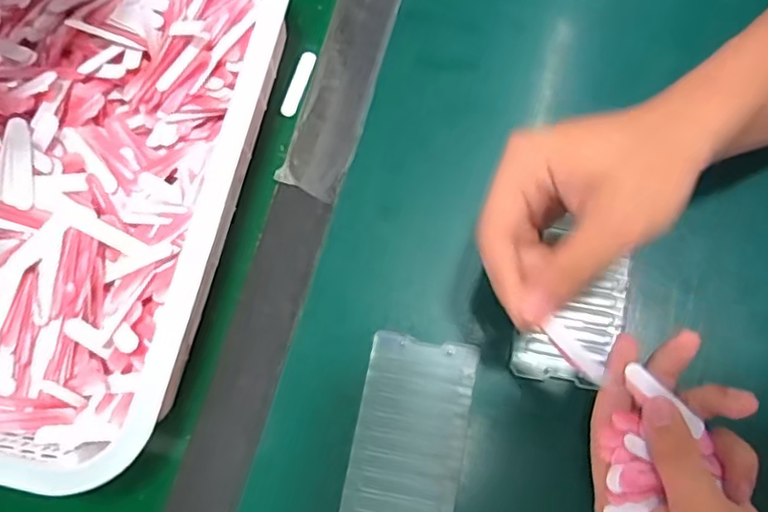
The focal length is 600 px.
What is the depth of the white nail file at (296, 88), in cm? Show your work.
Opposite edges: (310, 51), (285, 117)
Real size ≈ 5.1 cm
Size in pixels = √((310 - 285)² + (117 - 51)²) = 71 px
Distance = focal length × real size / size in pixels = 600 × 5.1 / 71 = 43.1 cm
